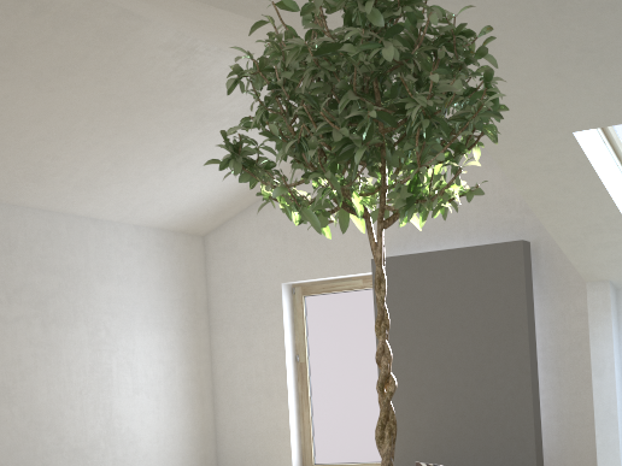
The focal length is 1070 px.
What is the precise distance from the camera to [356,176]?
108 inches

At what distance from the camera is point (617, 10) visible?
5769 millimetres

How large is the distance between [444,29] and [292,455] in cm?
880

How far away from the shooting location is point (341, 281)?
11359mm

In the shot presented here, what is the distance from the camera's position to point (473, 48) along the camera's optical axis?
3099 mm

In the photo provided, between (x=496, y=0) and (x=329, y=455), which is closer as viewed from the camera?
(x=496, y=0)

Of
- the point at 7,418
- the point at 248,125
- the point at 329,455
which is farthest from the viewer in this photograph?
the point at 329,455

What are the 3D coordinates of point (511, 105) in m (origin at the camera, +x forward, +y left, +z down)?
(6.68, -1.24, -0.79)

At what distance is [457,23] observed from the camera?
240 inches

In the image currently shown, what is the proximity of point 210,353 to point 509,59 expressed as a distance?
650 cm

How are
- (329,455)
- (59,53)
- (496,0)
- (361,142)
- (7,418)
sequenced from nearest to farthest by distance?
1. (361,142)
2. (496,0)
3. (59,53)
4. (7,418)
5. (329,455)

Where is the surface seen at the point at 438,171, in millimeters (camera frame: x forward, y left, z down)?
(2979, -350, -169)

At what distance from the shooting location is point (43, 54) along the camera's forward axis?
8138mm

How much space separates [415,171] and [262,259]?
29.7 ft

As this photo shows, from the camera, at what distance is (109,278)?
1082cm

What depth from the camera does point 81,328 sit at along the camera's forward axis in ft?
34.1

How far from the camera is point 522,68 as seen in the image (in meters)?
6.34

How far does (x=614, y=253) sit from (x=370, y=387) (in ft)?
12.1

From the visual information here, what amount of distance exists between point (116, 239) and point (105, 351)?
1138 millimetres

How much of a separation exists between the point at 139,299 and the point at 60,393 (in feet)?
4.74

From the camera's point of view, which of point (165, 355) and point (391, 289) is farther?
point (165, 355)

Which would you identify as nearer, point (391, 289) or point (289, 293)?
point (391, 289)

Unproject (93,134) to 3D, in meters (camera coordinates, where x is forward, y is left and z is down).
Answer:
(9.36, 1.77, -0.79)
